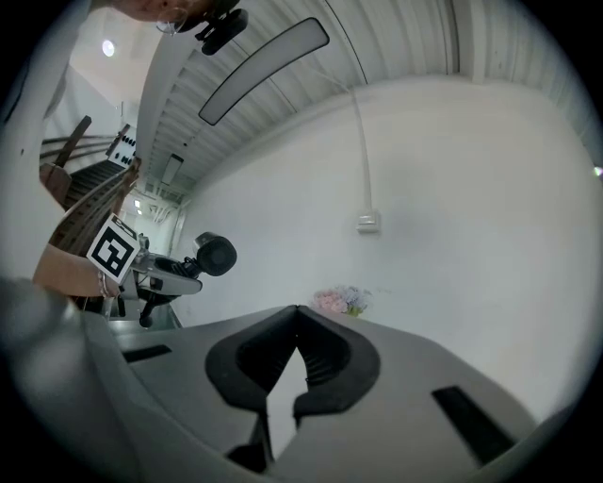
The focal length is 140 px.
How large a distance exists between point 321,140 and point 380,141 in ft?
1.20

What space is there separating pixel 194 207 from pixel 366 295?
2.57 m

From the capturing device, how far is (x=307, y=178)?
0.77 m

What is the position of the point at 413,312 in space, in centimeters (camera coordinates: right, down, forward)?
(37.8, 25.9, 38.0)

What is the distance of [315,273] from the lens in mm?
616

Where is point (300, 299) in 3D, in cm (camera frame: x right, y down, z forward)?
(-1.0, 28.7, 62.1)

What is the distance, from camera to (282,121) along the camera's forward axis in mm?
1133

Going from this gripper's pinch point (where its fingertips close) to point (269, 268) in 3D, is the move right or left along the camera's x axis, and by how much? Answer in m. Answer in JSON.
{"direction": "left", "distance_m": 0.172}

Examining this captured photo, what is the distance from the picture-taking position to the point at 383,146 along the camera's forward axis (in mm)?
563

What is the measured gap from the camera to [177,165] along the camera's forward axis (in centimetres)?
149.0

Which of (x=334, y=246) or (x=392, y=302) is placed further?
(x=334, y=246)

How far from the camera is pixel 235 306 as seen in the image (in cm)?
86.6

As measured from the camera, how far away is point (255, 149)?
4.066ft

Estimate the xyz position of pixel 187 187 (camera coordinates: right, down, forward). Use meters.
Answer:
(-2.373, -1.029, 2.402)

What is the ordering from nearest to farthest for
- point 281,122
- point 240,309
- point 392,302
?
point 392,302 < point 240,309 < point 281,122

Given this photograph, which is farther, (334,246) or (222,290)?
(222,290)

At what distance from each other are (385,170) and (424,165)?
17.0 cm

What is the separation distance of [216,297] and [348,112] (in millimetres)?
1684

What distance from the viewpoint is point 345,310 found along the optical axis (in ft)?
1.25

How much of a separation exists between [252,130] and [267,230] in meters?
1.28

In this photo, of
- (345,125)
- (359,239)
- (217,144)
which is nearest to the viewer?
(359,239)

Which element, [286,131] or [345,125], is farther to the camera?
[286,131]

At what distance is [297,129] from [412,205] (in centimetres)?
98.6

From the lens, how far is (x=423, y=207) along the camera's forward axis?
1.421 feet

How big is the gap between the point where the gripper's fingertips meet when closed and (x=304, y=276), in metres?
0.55

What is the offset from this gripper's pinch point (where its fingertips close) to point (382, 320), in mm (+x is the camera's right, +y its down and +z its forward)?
(291, 244, 320)

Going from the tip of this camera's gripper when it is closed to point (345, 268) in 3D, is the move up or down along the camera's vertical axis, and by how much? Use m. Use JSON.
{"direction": "down", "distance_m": 0.073}
